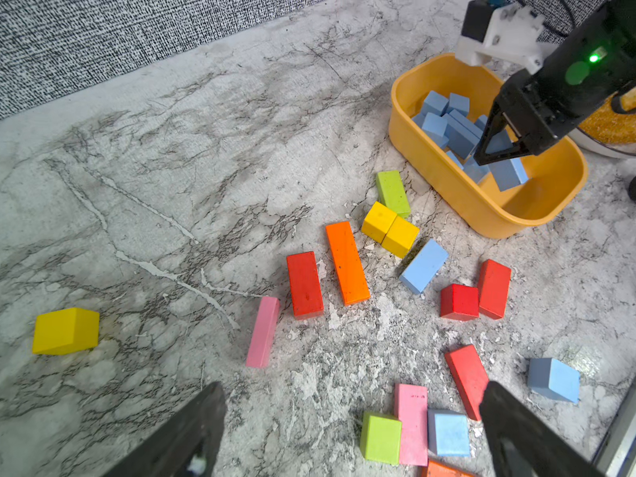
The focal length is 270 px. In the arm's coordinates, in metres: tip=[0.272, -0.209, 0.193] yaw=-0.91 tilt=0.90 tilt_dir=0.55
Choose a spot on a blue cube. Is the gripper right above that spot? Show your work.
Blue cube: pixel (448, 432)
Where the gripper would land: (324, 380)
Gap right in the image ≈ 0.105 m
Gap up in the image ≈ -0.037 m
Image right, in the arm's axes = (cos(yaw), sin(yaw)) = (cos(-0.91), sin(-0.91)) = (0.614, -0.790)
Image up, in the arm's axes = (-sin(yaw), cos(yaw)) = (0.790, 0.614)
Move = gap right * image right + gap up * image up = 0.105 * (0.614, -0.790) + (-0.037) * (0.790, 0.614) = (0.035, -0.106) m
New position = tip + move = (0.272, -0.209) + (0.035, -0.106) = (0.307, -0.315) m
Length of the move = sqrt(0.035^2 + (-0.106)^2) = 0.112 m
Lined up (within 0.02 m)? 0.112 >= 0.02, so no
